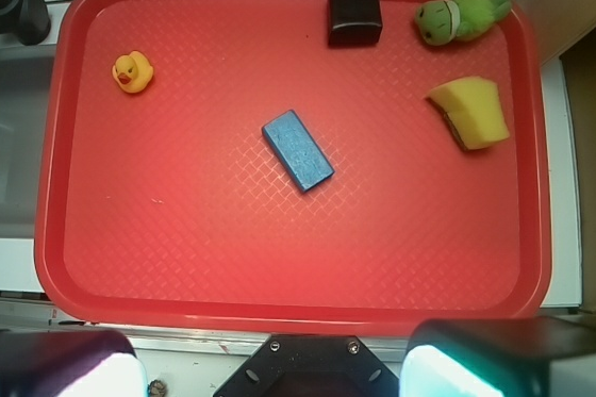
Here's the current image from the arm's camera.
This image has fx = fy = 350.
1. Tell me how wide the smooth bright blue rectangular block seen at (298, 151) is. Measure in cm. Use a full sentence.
The width of the smooth bright blue rectangular block seen at (298, 151) is 3.1 centimeters.
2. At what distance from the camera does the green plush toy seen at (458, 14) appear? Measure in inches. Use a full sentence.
The green plush toy seen at (458, 14) has a depth from the camera of 10.5 inches.
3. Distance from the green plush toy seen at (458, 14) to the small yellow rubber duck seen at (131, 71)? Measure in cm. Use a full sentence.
The distance from the small yellow rubber duck seen at (131, 71) to the green plush toy seen at (458, 14) is 26.8 centimeters.
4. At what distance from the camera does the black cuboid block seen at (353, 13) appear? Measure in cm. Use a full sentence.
The range from the camera to the black cuboid block seen at (353, 13) is 27.6 centimeters.
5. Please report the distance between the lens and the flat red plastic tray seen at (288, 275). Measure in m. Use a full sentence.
The flat red plastic tray seen at (288, 275) is at a depth of 0.280 meters.
